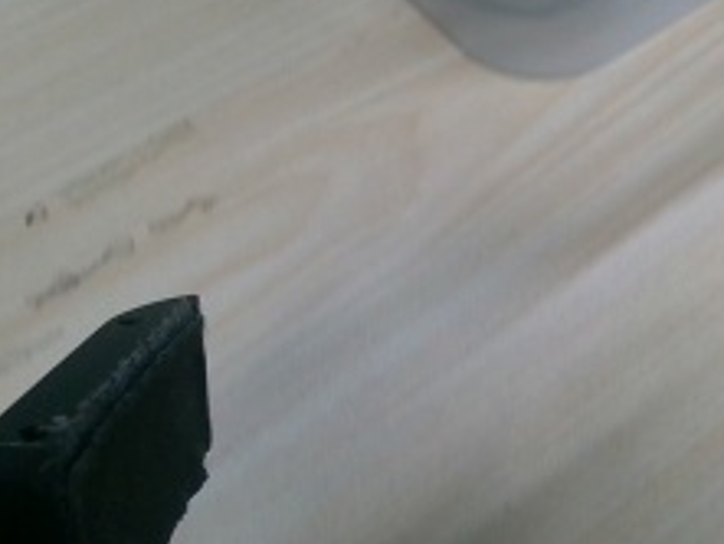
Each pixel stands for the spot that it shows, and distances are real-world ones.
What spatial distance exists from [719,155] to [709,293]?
0.040 m

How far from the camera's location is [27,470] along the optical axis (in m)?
0.065

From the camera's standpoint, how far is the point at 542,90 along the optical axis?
0.634ft

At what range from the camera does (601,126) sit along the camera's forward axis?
0.185 metres

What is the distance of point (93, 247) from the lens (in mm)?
186

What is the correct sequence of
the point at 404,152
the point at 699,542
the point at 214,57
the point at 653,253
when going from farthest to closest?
1. the point at 214,57
2. the point at 404,152
3. the point at 653,253
4. the point at 699,542

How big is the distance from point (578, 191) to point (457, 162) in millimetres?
32

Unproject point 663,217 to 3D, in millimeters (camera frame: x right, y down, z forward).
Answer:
(74, -13, 170)

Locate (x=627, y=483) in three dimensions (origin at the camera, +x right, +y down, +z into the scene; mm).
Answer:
(55, 44, 142)

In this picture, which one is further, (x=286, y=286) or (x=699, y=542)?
(x=286, y=286)

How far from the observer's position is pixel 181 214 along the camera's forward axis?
0.188 meters

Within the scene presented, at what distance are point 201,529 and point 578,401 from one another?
8.4 centimetres

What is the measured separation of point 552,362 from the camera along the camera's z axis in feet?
0.514

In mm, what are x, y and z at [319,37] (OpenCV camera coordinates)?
(-12, -69, 212)

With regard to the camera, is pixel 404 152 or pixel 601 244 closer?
pixel 601 244

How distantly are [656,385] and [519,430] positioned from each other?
32 millimetres

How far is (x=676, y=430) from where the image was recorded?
0.478ft

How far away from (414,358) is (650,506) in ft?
0.193

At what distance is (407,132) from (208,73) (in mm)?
63

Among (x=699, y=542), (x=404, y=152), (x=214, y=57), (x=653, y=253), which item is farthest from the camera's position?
(x=214, y=57)

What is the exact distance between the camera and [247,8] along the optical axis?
0.222 meters

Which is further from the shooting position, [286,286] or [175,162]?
[175,162]

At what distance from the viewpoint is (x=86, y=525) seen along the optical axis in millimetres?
67
